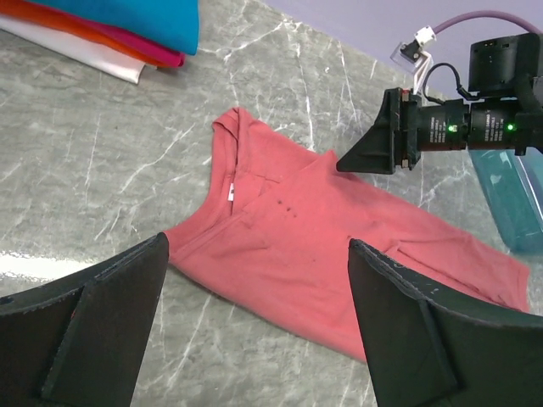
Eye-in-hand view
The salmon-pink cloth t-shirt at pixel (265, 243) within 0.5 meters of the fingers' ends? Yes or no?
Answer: Yes
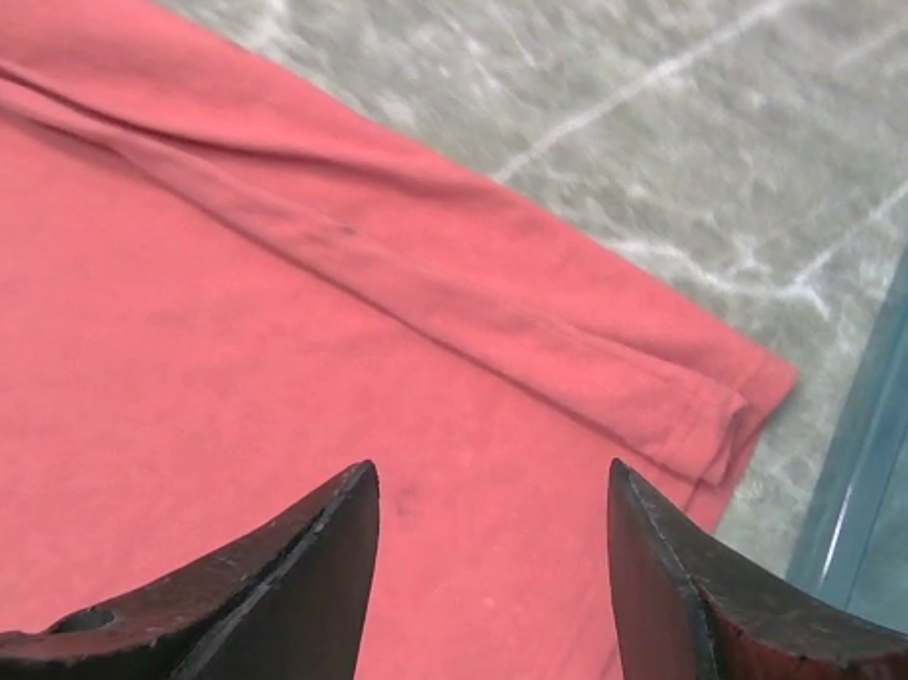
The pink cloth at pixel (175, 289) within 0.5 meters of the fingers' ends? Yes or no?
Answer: Yes
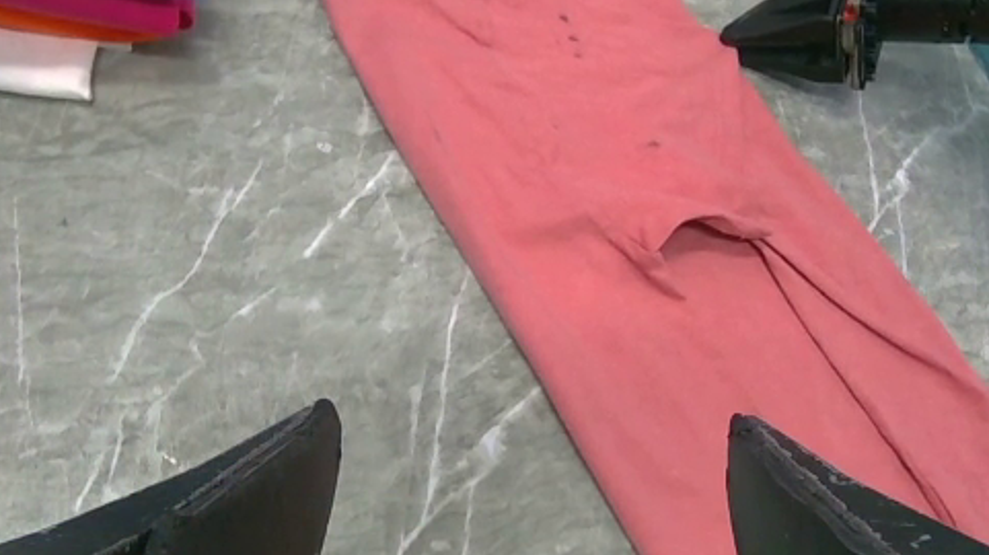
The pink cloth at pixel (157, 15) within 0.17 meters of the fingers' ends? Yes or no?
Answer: No
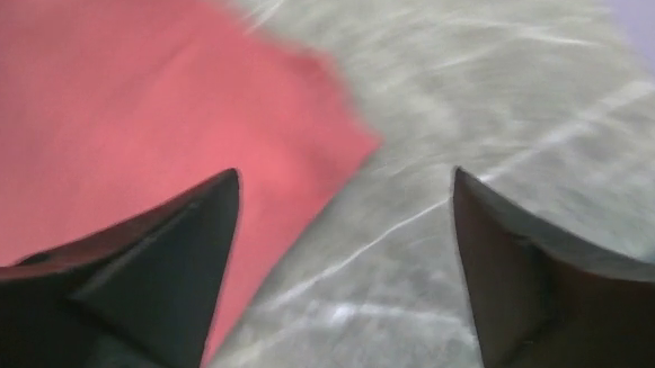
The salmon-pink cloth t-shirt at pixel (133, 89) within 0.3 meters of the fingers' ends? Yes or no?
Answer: Yes
